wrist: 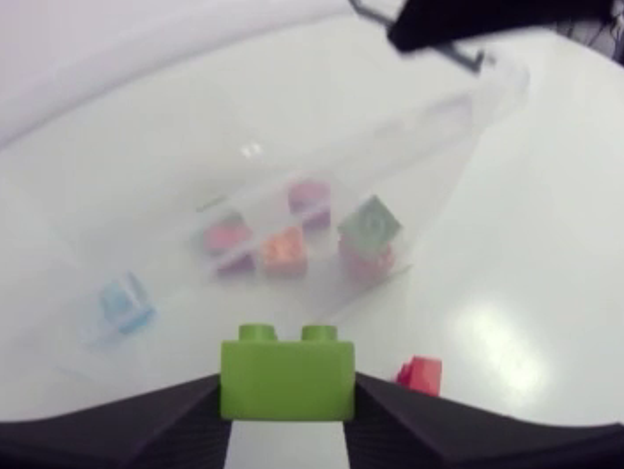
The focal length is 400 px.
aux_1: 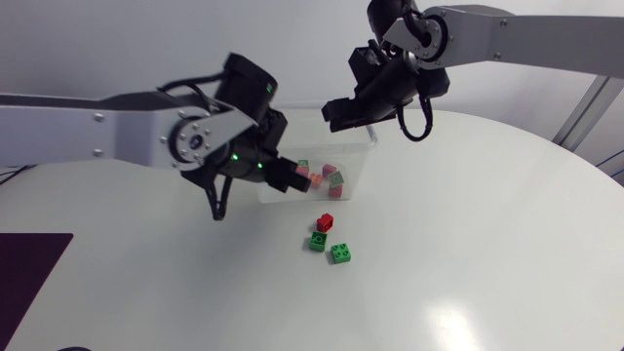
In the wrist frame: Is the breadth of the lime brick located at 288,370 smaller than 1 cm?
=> No.
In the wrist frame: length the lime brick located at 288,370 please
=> 3.4 cm.
